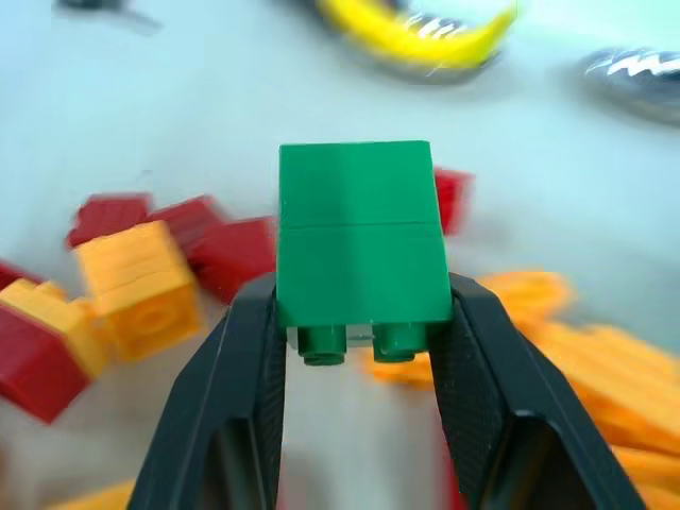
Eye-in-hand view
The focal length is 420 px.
In reality, the green block is 33 mm wide.
The camera is separated from the green block by 85 mm.
